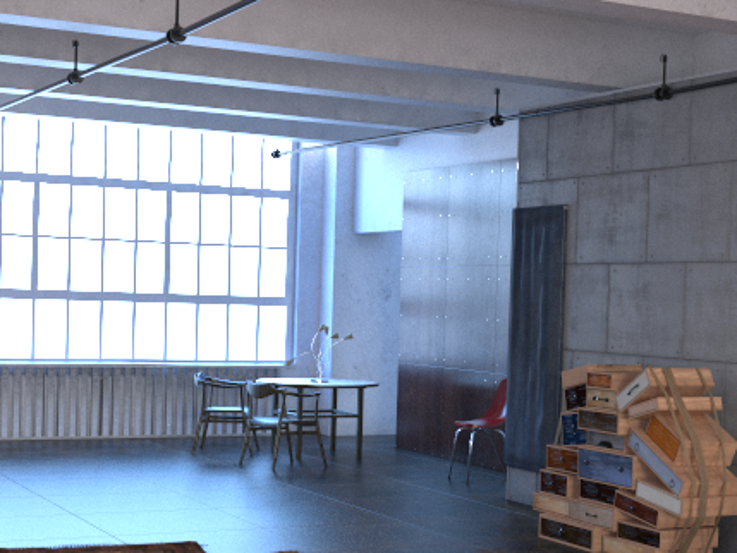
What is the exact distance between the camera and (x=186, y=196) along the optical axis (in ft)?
60.9

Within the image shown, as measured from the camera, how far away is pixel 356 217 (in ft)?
61.7

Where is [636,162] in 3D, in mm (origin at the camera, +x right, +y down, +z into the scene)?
(2023, -866, 11407)

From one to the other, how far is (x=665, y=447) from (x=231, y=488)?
4.87 meters

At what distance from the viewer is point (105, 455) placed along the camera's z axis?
15907mm

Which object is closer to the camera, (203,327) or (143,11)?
(143,11)

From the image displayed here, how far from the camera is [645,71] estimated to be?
1232cm

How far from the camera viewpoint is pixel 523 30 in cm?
1185

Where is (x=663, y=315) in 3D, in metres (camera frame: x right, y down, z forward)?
(2.16, 0.28, 11.00)

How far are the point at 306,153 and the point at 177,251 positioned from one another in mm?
2012

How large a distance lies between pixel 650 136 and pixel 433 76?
9.41 ft

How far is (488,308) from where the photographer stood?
613 inches

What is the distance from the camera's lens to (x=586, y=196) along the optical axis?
12.0 m

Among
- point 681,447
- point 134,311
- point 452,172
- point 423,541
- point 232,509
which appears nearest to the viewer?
point 681,447

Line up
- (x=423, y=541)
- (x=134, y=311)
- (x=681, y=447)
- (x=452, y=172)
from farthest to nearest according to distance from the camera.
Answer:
(x=134, y=311) > (x=452, y=172) > (x=423, y=541) > (x=681, y=447)

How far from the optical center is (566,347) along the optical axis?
1223cm

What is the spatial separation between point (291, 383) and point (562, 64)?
5374 millimetres

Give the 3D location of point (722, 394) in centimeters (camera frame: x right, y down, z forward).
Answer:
(244, 81, 1032)

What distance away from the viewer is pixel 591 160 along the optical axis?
12.0 m

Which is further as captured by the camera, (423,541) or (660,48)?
(660,48)

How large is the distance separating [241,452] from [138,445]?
1.27 meters

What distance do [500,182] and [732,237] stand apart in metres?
5.32

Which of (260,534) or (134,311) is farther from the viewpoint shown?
(134,311)
